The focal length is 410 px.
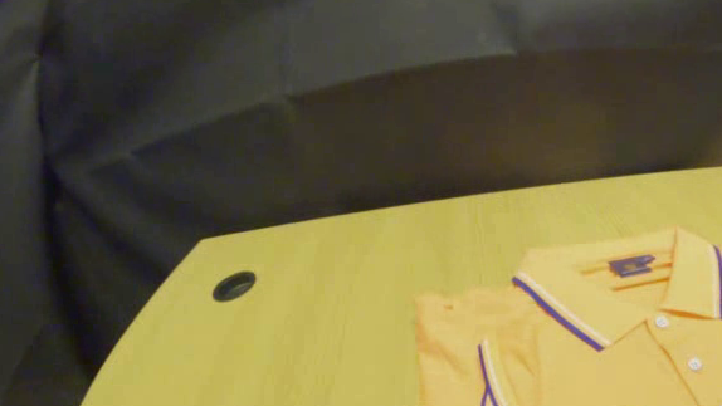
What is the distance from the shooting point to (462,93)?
47.6 cm

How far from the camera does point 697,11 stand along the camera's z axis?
1.105ft

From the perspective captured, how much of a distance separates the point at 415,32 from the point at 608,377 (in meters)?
0.471

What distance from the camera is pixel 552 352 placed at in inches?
8.77

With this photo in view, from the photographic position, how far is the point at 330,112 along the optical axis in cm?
53.7

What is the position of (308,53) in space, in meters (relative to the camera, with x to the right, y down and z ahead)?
(-0.087, -0.227, 0.519)

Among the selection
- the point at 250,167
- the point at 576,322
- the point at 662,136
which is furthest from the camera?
the point at 250,167

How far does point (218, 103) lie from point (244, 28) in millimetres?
131

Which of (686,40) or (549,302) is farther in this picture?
(686,40)

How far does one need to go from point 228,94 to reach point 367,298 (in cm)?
41.5

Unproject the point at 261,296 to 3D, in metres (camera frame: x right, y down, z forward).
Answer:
(-0.112, 0.105, 0.411)

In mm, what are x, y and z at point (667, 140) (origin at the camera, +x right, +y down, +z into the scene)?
(395, -110, 416)

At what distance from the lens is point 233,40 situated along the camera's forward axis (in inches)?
21.38

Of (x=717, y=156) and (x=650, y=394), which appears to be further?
(x=717, y=156)

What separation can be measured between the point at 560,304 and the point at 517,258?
9.3 centimetres

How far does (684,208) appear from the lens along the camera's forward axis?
32.6cm

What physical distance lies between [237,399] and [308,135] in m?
0.393

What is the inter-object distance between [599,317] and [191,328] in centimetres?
38.8

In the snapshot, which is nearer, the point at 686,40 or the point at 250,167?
the point at 686,40

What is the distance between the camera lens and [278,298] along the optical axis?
1.305 ft

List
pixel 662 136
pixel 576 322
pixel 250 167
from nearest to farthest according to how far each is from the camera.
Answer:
pixel 576 322 → pixel 662 136 → pixel 250 167

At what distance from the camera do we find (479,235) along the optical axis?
400 millimetres

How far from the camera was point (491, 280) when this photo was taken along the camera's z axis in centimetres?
32.7
